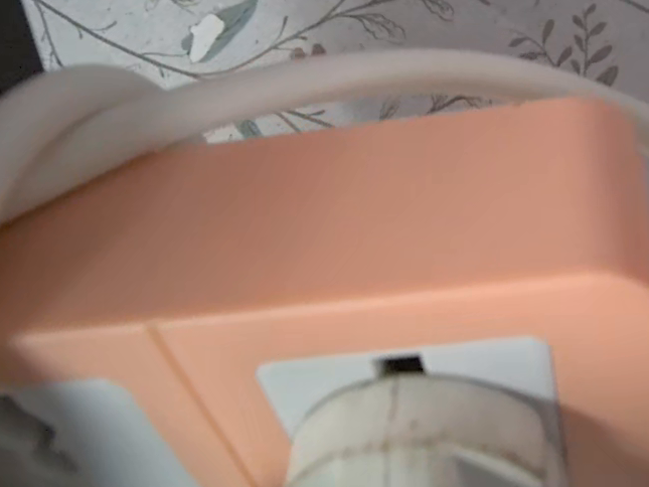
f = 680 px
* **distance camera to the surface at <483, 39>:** 203 millimetres
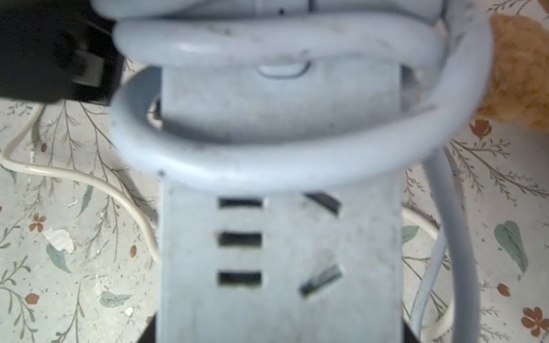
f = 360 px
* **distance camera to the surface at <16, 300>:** 310 millimetres
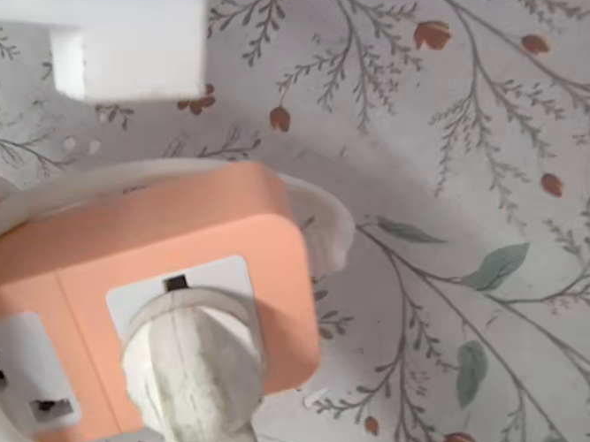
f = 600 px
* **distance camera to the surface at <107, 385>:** 138 millimetres
